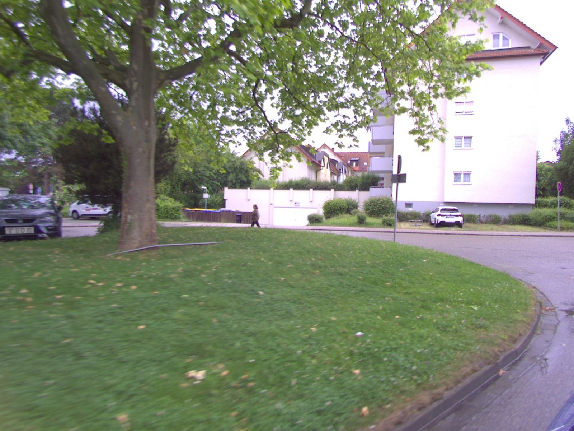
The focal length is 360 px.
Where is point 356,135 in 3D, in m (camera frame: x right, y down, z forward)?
(2.10, -2.32, 10.65)

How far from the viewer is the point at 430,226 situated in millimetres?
23509

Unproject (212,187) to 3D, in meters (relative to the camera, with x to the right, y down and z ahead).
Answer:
(-9.61, -3.55, 47.07)

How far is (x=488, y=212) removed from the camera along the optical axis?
2845cm

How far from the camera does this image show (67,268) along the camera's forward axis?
5423 mm

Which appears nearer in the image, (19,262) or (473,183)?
(19,262)

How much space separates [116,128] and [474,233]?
64.4ft

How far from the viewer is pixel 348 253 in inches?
289

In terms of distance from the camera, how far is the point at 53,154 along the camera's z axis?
14.8m

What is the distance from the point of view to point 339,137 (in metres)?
10.6

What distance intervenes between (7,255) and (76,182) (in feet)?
27.2

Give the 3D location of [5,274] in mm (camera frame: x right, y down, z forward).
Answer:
(-3508, 708, 4643)

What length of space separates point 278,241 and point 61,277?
4.56m

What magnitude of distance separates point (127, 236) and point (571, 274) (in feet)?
31.5

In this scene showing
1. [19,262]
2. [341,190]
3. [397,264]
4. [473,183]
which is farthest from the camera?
[341,190]

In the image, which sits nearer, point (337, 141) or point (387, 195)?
point (337, 141)

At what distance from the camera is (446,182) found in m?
29.1

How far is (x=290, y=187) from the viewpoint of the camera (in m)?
38.5

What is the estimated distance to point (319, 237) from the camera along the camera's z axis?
31.7 ft

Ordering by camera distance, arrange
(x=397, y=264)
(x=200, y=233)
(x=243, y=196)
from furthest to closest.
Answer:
(x=243, y=196) → (x=200, y=233) → (x=397, y=264)

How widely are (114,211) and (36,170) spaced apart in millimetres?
25376

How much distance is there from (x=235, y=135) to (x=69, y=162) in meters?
6.54

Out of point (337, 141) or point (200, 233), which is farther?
point (337, 141)
